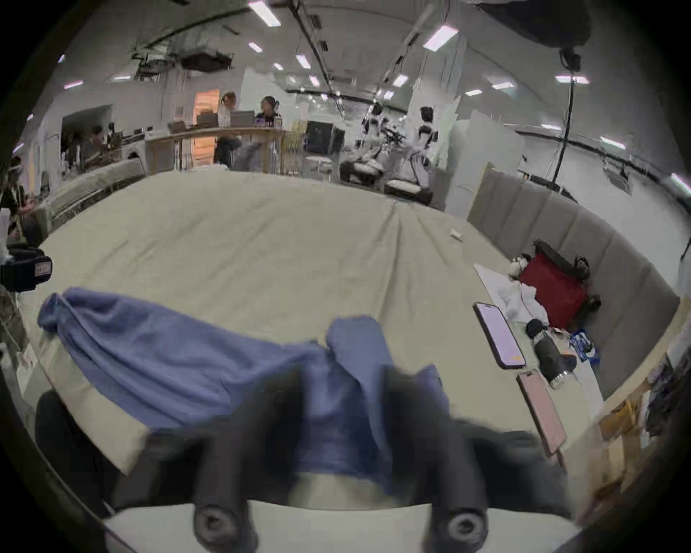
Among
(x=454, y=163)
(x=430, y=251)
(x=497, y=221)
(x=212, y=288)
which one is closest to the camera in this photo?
(x=212, y=288)

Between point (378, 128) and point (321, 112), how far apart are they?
16.209 feet

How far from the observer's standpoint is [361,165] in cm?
328.1

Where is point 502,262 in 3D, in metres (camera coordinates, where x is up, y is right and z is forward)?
(0.054, 0.596, 0.631)

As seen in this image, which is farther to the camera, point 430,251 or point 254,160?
point 254,160

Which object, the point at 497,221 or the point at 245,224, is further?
the point at 497,221

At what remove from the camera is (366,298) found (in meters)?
0.333

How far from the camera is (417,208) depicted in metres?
0.929

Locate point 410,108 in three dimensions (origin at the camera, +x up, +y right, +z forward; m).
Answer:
(4.556, 1.749, 4.161)

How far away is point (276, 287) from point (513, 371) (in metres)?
0.429

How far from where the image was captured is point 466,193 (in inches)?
101.12

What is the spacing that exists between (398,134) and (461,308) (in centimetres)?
268.0

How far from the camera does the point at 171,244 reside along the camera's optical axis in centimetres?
33.1

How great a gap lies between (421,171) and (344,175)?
139.7 cm

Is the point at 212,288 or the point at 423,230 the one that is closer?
the point at 212,288

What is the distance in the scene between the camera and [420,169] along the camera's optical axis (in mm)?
2560

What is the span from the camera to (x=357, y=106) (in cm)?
579.2

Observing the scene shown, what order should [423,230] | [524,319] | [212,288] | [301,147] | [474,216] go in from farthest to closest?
[301,147] → [474,216] → [423,230] → [524,319] → [212,288]

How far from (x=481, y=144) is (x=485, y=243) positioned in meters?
2.560

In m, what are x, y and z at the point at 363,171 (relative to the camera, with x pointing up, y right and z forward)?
(1.820, 0.312, 3.255)

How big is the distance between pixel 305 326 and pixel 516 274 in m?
0.680

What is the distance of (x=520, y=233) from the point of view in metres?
0.620

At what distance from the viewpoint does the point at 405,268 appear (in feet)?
1.430
